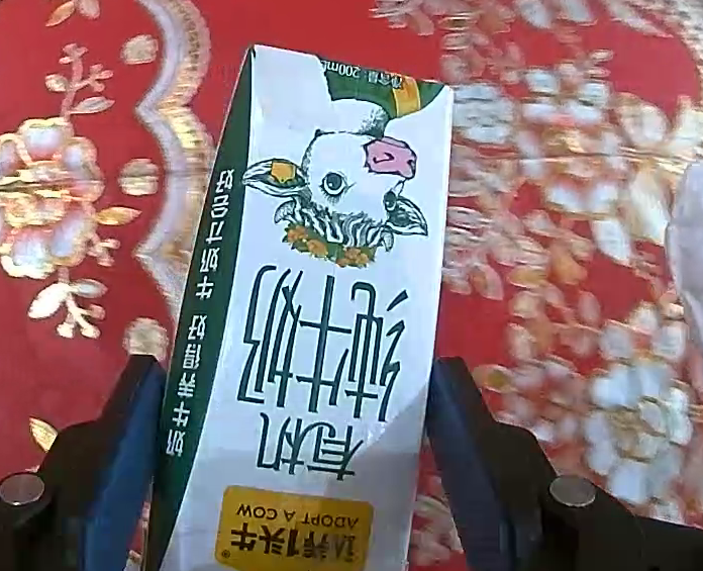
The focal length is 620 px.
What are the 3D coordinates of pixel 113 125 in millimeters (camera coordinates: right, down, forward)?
(-74, -49, 181)

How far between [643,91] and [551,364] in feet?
0.432

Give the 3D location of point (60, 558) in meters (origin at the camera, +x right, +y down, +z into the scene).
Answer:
(-0.036, 0.036, 0.067)

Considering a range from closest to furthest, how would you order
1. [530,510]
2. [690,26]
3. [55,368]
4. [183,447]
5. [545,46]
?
[530,510] → [183,447] → [55,368] → [545,46] → [690,26]

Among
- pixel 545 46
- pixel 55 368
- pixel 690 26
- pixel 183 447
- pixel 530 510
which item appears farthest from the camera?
pixel 690 26

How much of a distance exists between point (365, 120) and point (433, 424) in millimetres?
61

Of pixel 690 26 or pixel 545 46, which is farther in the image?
pixel 690 26

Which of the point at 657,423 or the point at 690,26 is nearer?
the point at 657,423

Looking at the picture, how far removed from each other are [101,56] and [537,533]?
19.0 cm

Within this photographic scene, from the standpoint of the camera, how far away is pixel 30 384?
0.505ft

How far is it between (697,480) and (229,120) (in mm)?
194

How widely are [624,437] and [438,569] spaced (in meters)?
0.075

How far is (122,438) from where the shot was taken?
90 mm

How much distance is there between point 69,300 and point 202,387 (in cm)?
8.0

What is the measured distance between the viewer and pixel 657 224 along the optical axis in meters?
0.217

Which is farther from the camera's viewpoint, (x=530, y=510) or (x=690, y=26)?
(x=690, y=26)

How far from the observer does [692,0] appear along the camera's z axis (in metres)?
0.273

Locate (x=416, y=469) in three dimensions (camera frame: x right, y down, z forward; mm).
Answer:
(12, 33, 109)

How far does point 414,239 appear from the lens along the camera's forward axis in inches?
4.67

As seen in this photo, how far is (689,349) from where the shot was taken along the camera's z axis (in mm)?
204

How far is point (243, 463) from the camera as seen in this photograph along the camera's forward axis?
0.103 metres

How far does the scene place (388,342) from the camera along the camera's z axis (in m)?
0.113

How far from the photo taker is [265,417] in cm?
10.5
